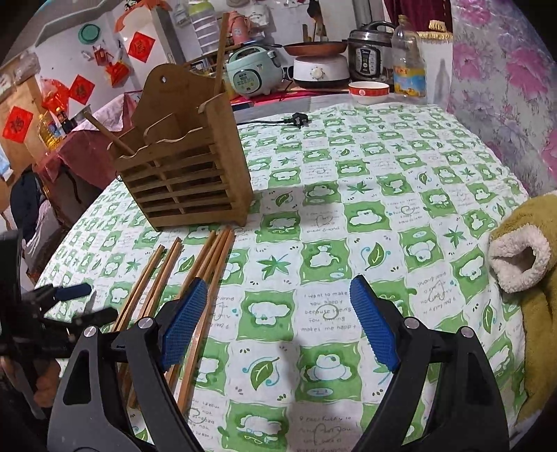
The straight-line distance between the surface at (282, 157) and the surface at (233, 45) is 198 cm.
The camera is separated from the surface at (355, 372) by 11 cm.
The z-distance from the camera to the surface at (450, 220) is 17 cm.
Of the pair the surface at (342, 107) and the surface at (436, 232), the one farther out is the surface at (342, 107).
